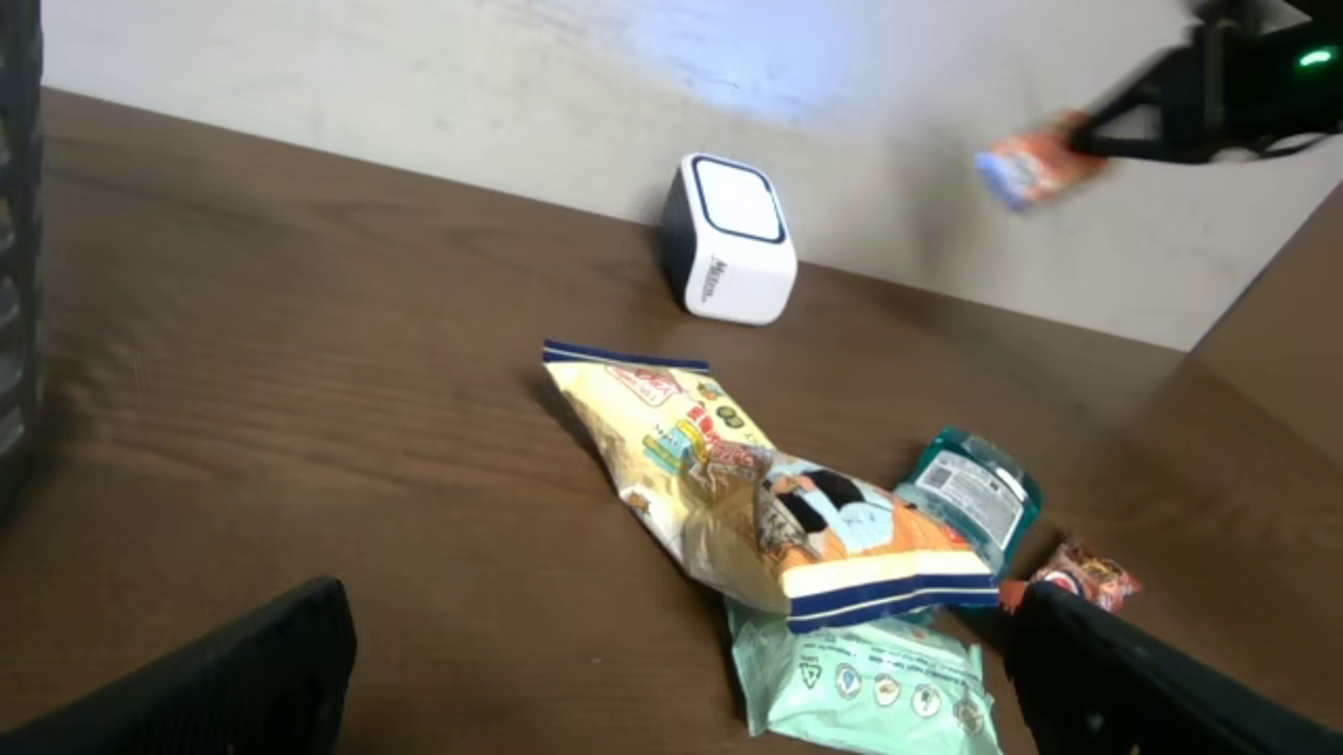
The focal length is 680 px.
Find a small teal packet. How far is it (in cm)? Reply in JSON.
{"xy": [869, 688], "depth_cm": 26.1}
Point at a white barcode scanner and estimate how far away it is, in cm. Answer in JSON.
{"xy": [729, 259], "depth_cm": 48.9}
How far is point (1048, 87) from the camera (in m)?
0.643
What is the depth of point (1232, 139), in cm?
40.1
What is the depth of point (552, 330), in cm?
43.6
